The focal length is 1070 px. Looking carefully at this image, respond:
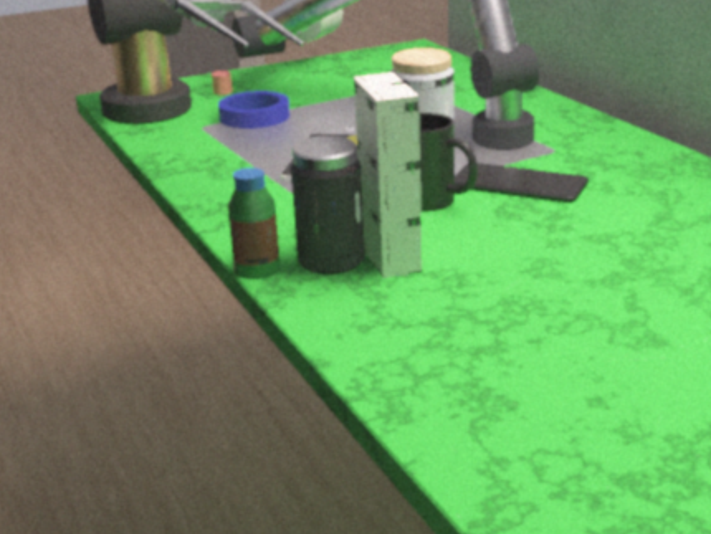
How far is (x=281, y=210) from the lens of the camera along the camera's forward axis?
1.209 m

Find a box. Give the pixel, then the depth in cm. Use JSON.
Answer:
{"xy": [389, 172], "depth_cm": 99.7}

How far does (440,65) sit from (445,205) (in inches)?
7.75

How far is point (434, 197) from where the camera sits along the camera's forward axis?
3.873ft

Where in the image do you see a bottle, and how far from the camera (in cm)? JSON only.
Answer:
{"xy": [253, 227], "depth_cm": 103.1}

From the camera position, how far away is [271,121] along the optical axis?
1.481 m

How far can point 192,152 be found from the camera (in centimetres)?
139.8

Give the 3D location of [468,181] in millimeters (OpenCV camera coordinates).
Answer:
(124, -94, 1160)

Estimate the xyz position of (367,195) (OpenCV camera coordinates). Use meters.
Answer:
(0.012, -0.070, 1.053)

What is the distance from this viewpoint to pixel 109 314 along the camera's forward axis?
8.048 ft

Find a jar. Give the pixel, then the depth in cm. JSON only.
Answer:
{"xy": [328, 205], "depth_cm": 101.7}

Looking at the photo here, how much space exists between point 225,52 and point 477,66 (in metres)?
1.300

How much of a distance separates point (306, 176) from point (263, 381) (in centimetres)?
120.7

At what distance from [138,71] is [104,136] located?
103 millimetres

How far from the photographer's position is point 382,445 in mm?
800

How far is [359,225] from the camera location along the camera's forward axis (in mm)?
1047

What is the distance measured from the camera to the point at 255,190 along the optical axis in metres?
1.026

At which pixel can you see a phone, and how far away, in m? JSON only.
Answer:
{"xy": [526, 182], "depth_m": 1.230}
